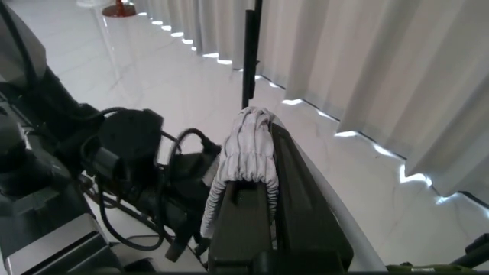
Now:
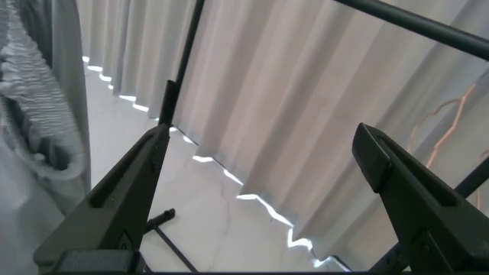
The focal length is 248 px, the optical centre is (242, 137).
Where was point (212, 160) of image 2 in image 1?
[301, 101]
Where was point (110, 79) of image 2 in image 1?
[191, 41]
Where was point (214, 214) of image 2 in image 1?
[312, 154]
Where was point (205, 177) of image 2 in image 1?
[298, 119]
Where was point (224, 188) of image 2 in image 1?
[319, 128]
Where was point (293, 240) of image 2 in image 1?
[407, 175]
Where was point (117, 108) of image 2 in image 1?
[202, 68]
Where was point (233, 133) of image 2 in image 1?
[322, 67]
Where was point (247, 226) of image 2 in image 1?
[350, 164]
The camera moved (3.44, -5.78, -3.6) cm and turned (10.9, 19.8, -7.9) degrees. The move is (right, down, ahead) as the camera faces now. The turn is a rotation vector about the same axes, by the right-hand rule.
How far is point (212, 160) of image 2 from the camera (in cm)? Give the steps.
In image 1: (301, 101)
Lens distortion: small
Corrected for the turn = (301, 101) rotated by (-10.9, -19.8, 7.9) degrees = (215, 151)
Shift in y = 151 − 160 = -9 px, too small to triangulate
Depth by eye ≈ 172.6 cm
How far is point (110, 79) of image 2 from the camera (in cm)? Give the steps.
In image 1: (191, 41)
Lens distortion: small
Corrected for the turn = (191, 41) rotated by (-10.9, -19.8, 7.9) degrees = (110, 71)
Shift in y = 71 − 79 = -8 px, too small to triangulate
Depth by eye ≈ 213.2 cm
